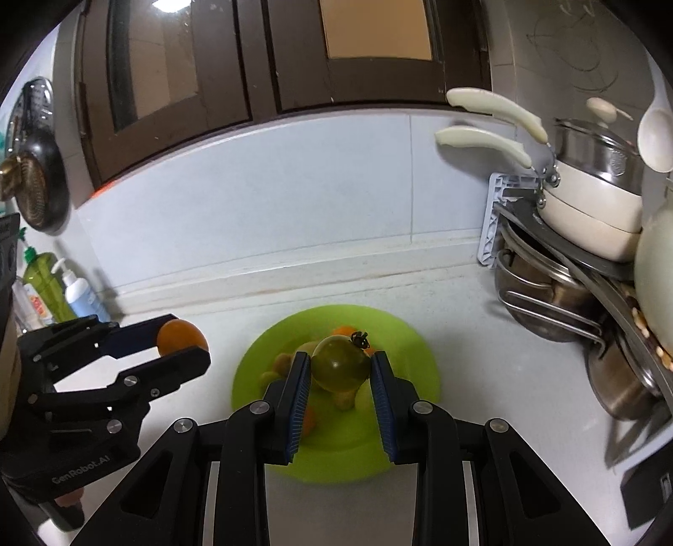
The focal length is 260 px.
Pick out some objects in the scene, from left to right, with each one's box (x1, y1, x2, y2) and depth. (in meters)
- green plate: [231, 305, 440, 483]; 0.208 m
- stainless steel pot: [495, 217, 603, 346]; 0.240 m

